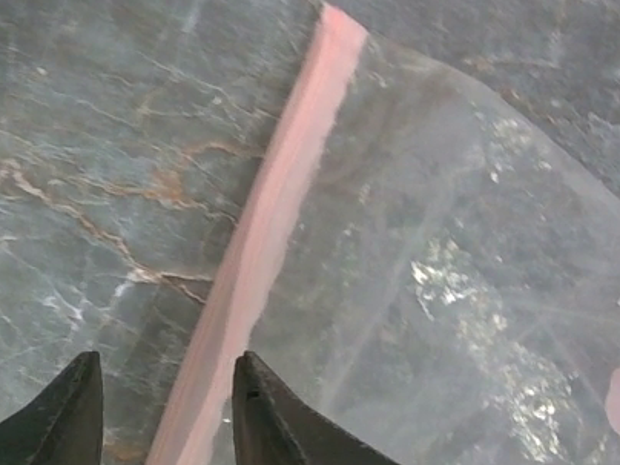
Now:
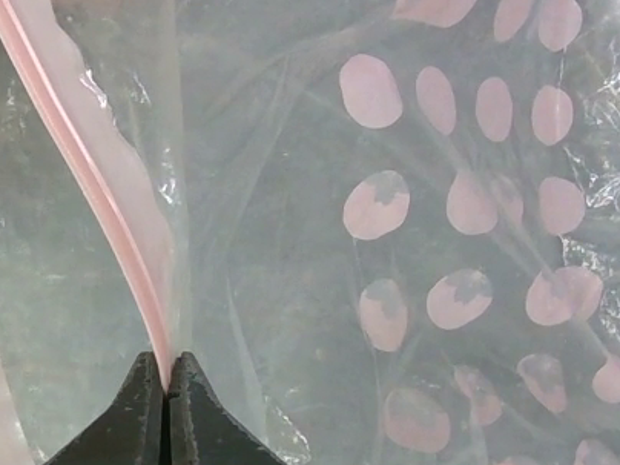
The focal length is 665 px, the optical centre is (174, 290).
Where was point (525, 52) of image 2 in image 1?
out of view
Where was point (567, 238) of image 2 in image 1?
out of view
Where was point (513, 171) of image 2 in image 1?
out of view
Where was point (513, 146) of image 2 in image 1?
out of view
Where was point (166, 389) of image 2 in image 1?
on the gripper
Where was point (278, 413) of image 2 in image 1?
[592, 326]
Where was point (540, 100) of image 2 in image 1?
out of view
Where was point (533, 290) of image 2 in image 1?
out of view
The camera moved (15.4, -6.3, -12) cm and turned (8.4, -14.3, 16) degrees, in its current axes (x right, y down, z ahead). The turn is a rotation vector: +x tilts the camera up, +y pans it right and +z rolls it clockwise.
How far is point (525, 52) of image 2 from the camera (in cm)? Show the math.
Same point in image 1: out of view, so can't triangulate
Depth ≈ 31.7 cm
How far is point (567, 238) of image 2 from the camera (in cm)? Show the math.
Same point in image 1: out of view, so can't triangulate
Depth ≈ 30.8 cm
